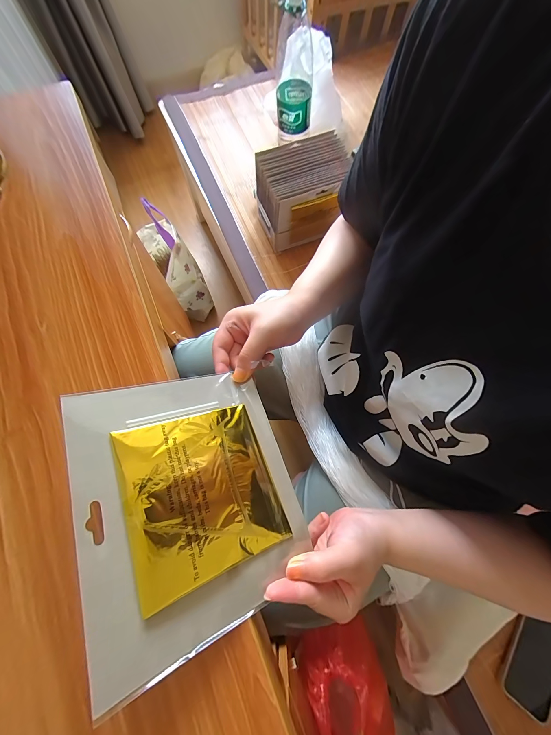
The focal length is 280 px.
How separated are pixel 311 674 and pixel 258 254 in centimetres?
79.6

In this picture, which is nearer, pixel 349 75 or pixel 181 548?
pixel 181 548

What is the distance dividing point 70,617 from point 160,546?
9.2 cm

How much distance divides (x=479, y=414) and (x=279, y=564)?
20.3 cm

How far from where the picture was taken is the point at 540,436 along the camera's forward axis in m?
0.185

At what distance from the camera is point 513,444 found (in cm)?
20.4

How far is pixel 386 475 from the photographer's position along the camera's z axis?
0.402 metres

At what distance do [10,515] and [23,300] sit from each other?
207mm

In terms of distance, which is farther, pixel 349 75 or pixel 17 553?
pixel 349 75

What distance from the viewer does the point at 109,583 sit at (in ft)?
0.578

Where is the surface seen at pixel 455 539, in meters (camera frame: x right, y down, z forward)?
(0.182, 0.174, 0.280)

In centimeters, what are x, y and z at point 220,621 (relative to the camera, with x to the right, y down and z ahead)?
(-3.8, 17.8, 19.5)

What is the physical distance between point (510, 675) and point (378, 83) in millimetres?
1500

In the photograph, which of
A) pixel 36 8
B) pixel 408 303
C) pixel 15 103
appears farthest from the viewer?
pixel 36 8

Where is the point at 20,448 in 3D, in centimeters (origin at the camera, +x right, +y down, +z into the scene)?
(-22.2, 7.1, 24.2)

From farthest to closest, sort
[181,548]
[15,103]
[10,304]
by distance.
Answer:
[15,103] > [10,304] > [181,548]

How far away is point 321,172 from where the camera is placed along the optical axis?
0.594 metres

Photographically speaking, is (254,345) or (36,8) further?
(36,8)

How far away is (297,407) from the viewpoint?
471 millimetres

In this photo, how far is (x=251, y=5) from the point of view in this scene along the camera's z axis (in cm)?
111.3

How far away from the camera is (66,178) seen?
0.342 m

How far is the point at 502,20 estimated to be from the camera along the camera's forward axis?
0.500 feet

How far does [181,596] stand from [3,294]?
334 millimetres
